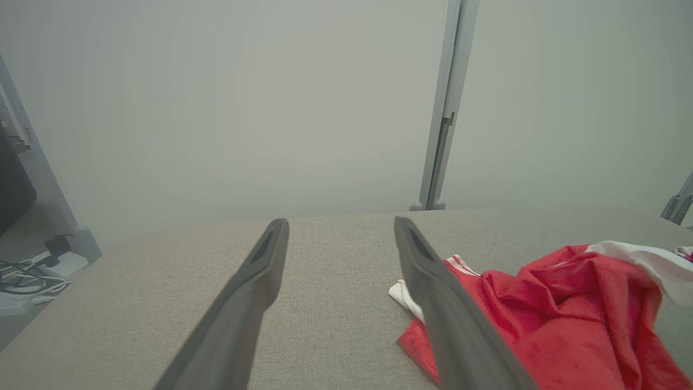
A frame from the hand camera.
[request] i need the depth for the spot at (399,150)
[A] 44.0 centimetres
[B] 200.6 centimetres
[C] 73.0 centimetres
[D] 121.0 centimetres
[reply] C
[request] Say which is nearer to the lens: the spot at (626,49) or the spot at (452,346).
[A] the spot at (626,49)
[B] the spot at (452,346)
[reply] B
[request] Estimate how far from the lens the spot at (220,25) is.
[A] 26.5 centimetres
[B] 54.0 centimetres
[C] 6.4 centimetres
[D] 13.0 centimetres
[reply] B
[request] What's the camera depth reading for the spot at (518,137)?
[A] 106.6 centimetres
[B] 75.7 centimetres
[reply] B
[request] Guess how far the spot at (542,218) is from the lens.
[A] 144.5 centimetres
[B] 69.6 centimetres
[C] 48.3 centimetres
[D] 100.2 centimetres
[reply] C
